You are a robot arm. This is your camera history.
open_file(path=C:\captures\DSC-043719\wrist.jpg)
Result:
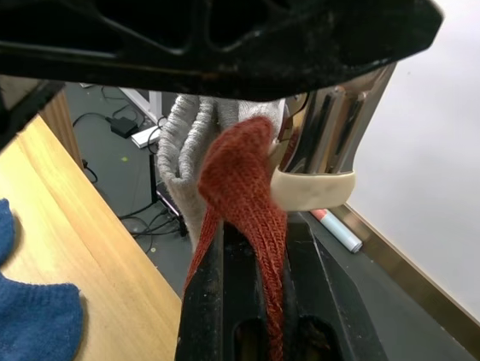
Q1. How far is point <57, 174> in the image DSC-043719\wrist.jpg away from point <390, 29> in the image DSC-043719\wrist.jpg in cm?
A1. 31.3

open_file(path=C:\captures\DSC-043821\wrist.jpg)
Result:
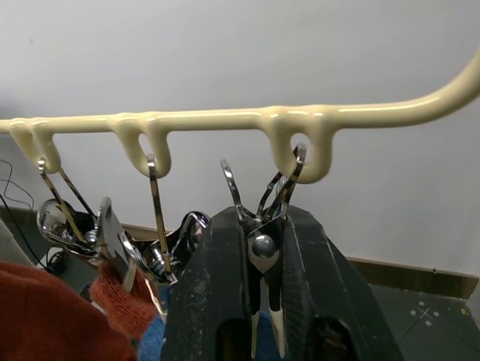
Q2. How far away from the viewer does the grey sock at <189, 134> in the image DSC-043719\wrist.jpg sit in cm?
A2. 10.3

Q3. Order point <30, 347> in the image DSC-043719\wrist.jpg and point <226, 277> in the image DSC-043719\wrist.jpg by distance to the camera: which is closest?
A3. point <226, 277> in the image DSC-043719\wrist.jpg

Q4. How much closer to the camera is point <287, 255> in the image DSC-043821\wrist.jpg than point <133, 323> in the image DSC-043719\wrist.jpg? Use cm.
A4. 14.9

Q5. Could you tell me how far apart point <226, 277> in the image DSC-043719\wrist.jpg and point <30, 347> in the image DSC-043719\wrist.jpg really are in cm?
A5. 21.0

